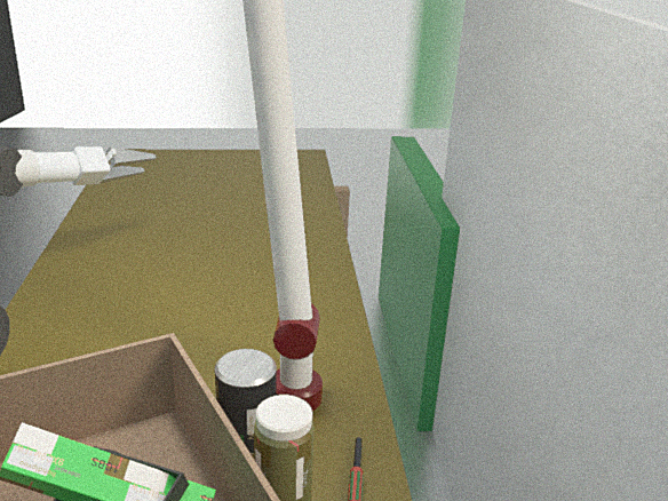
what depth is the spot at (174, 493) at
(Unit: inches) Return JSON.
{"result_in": 25}

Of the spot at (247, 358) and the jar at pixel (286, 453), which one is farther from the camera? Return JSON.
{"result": "spot at (247, 358)"}

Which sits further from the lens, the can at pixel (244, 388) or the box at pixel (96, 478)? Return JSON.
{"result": "can"}

